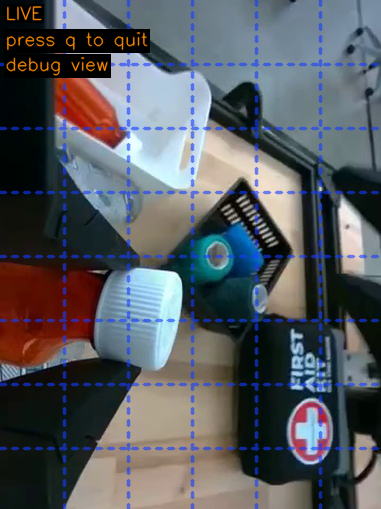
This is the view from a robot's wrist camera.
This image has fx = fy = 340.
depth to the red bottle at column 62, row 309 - 90mm
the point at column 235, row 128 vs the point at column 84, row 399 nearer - the point at column 84, row 399
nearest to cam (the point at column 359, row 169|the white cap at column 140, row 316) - the white cap at column 140, row 316
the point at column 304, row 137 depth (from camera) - 2393mm
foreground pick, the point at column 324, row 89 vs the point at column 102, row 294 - the point at column 102, row 294
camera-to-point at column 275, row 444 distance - 326mm
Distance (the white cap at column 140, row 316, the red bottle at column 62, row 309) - 22mm
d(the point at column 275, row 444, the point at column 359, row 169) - 281mm
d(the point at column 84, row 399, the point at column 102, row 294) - 27mm
